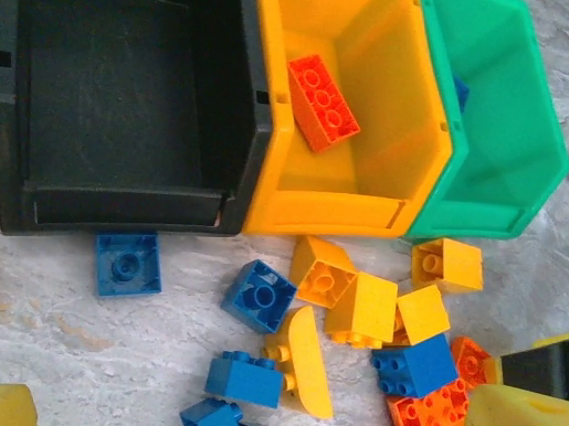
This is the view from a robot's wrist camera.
Which sideways direction is toward the black bin located at column 132, row 124 for the gripper, left or right?
Answer:
left
The blue lego located at column 259, row 296 remains still. In the picture, must the black bin located at column 132, row 124 travel down or up to get to it?
Answer:
down
Seen in the photo, is the blue lego located at column 259, row 296 positioned left or right of the black bin located at column 132, row 124?
Answer:
right
To end up at the black bin located at column 132, row 124, should the small blue brick located at column 240, row 377 be nudged left or right?
Answer:
left
If we drive the gripper forward 0.07 m, do the fingertips stop short of the point where they'd be even with the small blue brick located at column 240, row 377?
Answer:
yep
relative to the small blue brick located at column 240, row 377, is the blue lego located at column 259, row 296 down or up in the photo
Answer:
up
